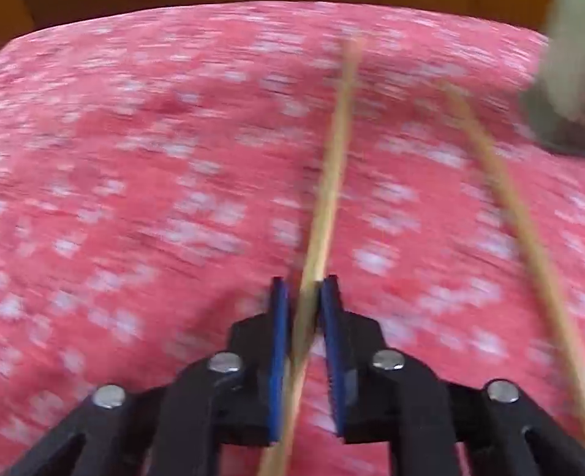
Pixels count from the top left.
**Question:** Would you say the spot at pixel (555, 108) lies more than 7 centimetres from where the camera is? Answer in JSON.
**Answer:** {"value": true}

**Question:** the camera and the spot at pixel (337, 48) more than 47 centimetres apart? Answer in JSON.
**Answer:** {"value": false}

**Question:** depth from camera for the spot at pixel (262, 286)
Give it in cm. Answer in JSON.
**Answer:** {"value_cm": 13}

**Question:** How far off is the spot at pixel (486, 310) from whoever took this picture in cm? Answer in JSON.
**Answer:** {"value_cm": 12}

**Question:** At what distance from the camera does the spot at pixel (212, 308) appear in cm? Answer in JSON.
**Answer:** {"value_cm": 13}

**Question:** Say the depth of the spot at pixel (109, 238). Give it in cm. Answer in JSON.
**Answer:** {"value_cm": 14}

